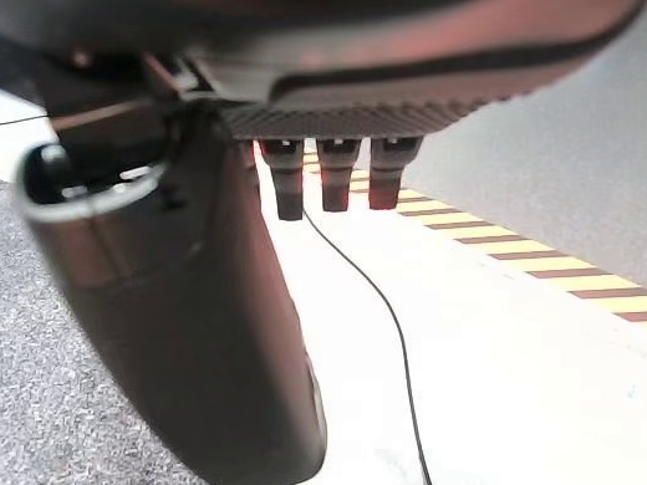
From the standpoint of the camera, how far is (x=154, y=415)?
0.199 ft

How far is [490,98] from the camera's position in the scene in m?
0.064

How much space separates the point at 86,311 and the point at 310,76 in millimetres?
46

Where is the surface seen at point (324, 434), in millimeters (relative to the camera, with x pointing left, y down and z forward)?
(0, 51, 100)

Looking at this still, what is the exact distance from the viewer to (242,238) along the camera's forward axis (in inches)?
2.36

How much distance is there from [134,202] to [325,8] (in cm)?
3.4

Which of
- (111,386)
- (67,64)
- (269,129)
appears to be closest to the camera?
(67,64)

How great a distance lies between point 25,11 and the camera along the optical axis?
4.1 centimetres

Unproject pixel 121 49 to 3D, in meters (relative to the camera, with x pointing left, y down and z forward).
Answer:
(0.025, -0.024, 0.046)

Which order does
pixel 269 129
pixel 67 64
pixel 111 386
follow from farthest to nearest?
pixel 111 386 > pixel 269 129 > pixel 67 64

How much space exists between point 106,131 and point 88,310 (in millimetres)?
25

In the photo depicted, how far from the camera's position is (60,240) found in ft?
0.150

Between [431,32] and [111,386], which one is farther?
[111,386]

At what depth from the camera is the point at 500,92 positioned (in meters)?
0.062

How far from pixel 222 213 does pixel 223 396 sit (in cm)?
3.2

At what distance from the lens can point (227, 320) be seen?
60 mm

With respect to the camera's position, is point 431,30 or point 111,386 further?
point 111,386

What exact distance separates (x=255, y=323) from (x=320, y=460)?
53 millimetres

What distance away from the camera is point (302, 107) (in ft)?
0.199

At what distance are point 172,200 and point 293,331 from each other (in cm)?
4.1

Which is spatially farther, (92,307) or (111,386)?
(111,386)

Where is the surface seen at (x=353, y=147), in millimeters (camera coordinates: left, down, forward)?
(-11, -34, 136)

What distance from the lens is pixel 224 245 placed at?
0.057 meters
